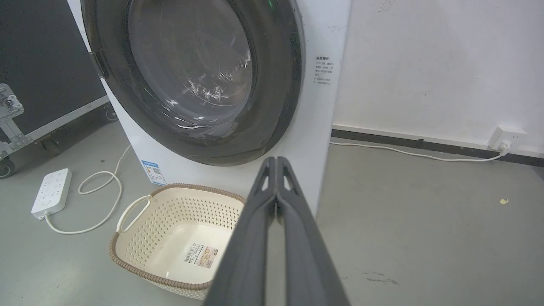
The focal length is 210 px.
farther from camera (pixel (358,142) vs pixel (444,253)) ... Pixel (358,142).
closest between pixel (135,173) and pixel (124,234) ... Pixel (124,234).
camera distance pixel (100,157) minus pixel (213,210) ... 32.9 cm.
